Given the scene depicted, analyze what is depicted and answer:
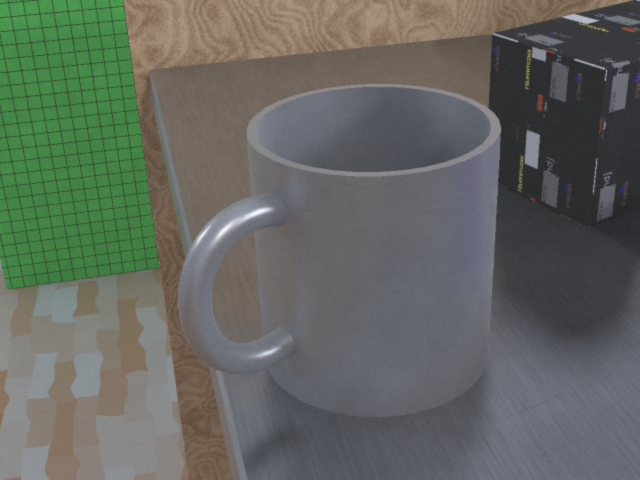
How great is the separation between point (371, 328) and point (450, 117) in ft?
0.275

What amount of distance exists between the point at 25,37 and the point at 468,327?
1.443 m

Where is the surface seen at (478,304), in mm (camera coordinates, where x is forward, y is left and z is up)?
(304, -51, -21)

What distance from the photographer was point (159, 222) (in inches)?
27.47

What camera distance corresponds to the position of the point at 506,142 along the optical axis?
444 mm

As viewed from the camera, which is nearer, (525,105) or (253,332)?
(253,332)

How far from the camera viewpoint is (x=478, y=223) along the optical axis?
11.32 inches

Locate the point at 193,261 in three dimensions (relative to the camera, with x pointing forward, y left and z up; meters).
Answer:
(0.269, 0.036, -0.006)

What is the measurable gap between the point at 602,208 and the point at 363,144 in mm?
130

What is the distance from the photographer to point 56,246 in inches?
69.68

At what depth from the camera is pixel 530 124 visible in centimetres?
42.6

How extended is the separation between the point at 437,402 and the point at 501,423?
22 mm

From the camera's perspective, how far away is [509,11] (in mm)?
685

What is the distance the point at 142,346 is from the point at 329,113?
1324 millimetres

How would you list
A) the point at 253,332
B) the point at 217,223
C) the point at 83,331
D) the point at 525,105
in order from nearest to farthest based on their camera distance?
1. the point at 217,223
2. the point at 253,332
3. the point at 525,105
4. the point at 83,331

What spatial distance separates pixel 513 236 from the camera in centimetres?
41.0

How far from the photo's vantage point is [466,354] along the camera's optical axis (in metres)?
0.307

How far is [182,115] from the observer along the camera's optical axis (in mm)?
561

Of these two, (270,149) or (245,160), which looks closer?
(270,149)

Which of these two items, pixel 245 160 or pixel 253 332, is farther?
pixel 245 160

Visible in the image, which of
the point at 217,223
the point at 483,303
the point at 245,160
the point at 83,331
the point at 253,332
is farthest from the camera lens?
the point at 83,331

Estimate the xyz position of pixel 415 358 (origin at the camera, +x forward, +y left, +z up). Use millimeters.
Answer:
(295, -30, -37)
